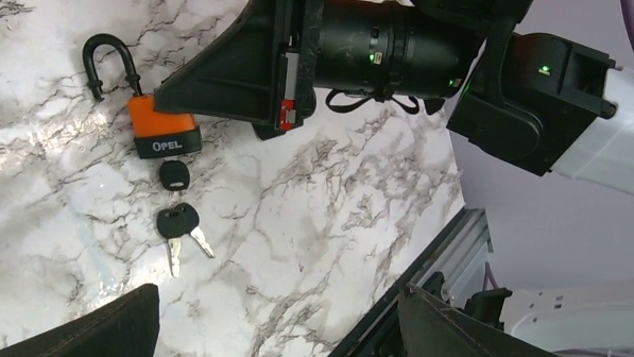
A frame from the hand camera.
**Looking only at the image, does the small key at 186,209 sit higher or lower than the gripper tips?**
higher

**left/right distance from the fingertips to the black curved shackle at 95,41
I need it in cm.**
left: 13.1 centimeters

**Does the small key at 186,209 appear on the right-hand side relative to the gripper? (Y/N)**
N

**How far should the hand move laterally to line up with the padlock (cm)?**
left: 8.8 centimeters

